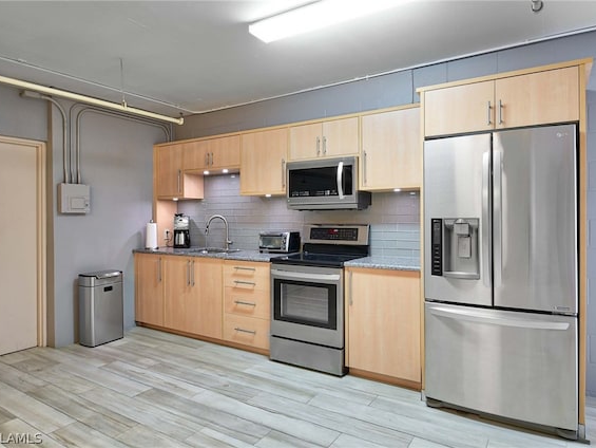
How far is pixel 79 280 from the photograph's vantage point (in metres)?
4.23

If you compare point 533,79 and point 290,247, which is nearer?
point 533,79

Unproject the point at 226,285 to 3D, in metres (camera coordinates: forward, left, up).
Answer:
(4.05, 0.75, -0.65)

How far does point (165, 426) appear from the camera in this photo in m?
2.56

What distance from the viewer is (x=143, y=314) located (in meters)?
4.76

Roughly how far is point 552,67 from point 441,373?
7.03 ft

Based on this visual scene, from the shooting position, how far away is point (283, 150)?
3.93m

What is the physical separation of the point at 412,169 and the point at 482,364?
5.15 feet

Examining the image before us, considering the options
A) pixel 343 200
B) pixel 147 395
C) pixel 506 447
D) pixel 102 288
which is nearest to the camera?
pixel 506 447

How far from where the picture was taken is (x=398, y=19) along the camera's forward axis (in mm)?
2632

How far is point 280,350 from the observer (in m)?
3.61

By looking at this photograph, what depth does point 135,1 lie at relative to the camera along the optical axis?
2435 millimetres

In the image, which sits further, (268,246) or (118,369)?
(268,246)

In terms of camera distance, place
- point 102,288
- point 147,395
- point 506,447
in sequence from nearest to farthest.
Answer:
point 506,447 → point 147,395 → point 102,288

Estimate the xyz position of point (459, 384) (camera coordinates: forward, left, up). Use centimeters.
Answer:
(264, -111, -110)

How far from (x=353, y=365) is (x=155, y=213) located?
3.22 meters

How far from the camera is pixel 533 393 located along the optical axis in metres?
2.41

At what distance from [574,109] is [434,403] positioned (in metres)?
2.16

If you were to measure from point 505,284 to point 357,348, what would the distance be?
4.31 feet

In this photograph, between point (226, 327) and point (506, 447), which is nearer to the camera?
point (506, 447)

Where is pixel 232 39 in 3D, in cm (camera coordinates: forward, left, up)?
(295, 50, 141)

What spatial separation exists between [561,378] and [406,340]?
1020 mm

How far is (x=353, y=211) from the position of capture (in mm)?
3898
